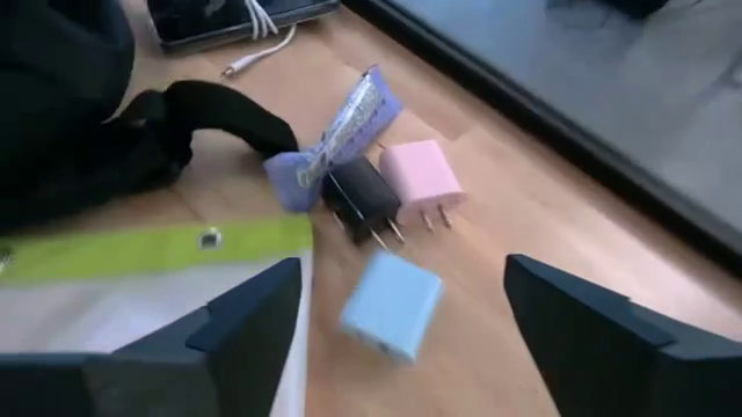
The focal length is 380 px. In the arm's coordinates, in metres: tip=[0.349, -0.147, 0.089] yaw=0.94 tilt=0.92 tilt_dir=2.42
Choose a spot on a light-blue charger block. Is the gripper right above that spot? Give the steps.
Light-blue charger block: at (394, 306)
Going straight down, the gripper lands at: (375, 338)
Gap right in the picture ≈ 0.010 m
Gap up in the picture ≈ 0.016 m
Picture right, in the arm's axes = (cos(yaw), sin(yaw)) = (cos(0.94), sin(0.94)) = (0.590, 0.808)
Picture up, in the arm's axes = (-sin(yaw), cos(yaw)) = (-0.808, 0.590)
Move = gap right × picture right + gap up × picture up = 0.010 × (0.590, 0.808) + 0.016 × (-0.808, 0.590) = (-0.007, 0.018) m
Goal = tip + move = (0.349, -0.147) + (-0.007, 0.018) = (0.342, -0.129) m
Length of the move = √((-0.007)² + 0.018²) = 0.019 m
Lined up (within 0.02 m)? 0.019 < 0.02, so yes
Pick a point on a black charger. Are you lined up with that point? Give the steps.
Black charger: at (365, 202)
Going straight down, the gripper lands at: (375, 338)
Gap right in the picture ≈ -0.006 m
Gap up in the picture ≈ 0.074 m
Picture right, in the arm's axes = (cos(yaw), sin(yaw)) = (cos(0.94), sin(0.94)) = (0.590, 0.808)
Picture up, in the arm's axes = (-sin(yaw), cos(yaw)) = (-0.808, 0.590)
Move = gap right × picture right + gap up × picture up = -0.006 × (0.590, 0.808) + 0.074 × (-0.808, 0.590) = (-0.063, 0.039) m
Goal = tip + move = (0.349, -0.147) + (-0.063, 0.039) = (0.286, -0.108) m
Length of the move = √((-0.063)² + 0.039²) = 0.074 m
Lined up (within 0.02 m)? 0.074 ≥ 0.02, so no
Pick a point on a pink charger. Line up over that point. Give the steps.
Pink charger: at (423, 178)
Going straight down, the gripper lands at: (375, 338)
Gap right in the picture ≈ 0.029 m
Gap up in the picture ≈ 0.093 m
Picture right, in the arm's axes = (cos(yaw), sin(yaw)) = (cos(0.94), sin(0.94)) = (0.590, 0.808)
Picture up, in the arm's axes = (-sin(yaw), cos(yaw)) = (-0.808, 0.590)
Move = gap right × picture right + gap up × picture up = 0.029 × (0.590, 0.808) + 0.093 × (-0.808, 0.590) = (-0.058, 0.078) m
Goal = tip + move = (0.349, -0.147) + (-0.058, 0.078) = (0.291, -0.069) m
Length of the move = √((-0.058)² + 0.078²) = 0.097 m
Already lined up (within 0.02 m)? 0.097 ≥ 0.02, so no
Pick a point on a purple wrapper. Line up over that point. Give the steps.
Purple wrapper: at (342, 129)
Going straight down, the gripper lands at: (375, 338)
Gap right in the picture ≈ -0.021 m
Gap up in the picture ≈ 0.128 m
Picture right, in the arm's axes = (cos(yaw), sin(yaw)) = (cos(0.94), sin(0.94)) = (0.590, 0.808)
Picture up, in the arm's axes = (-sin(yaw), cos(yaw)) = (-0.808, 0.590)
Move = gap right × picture right + gap up × picture up = -0.021 × (0.590, 0.808) + 0.128 × (-0.808, 0.590) = (-0.116, 0.059) m
Goal = tip + move = (0.349, -0.147) + (-0.116, 0.059) = (0.233, -0.088) m
Length of the move = √((-0.116)² + 0.059²) = 0.130 m
Already lined up (within 0.02 m)? 0.130 ≥ 0.02, so no
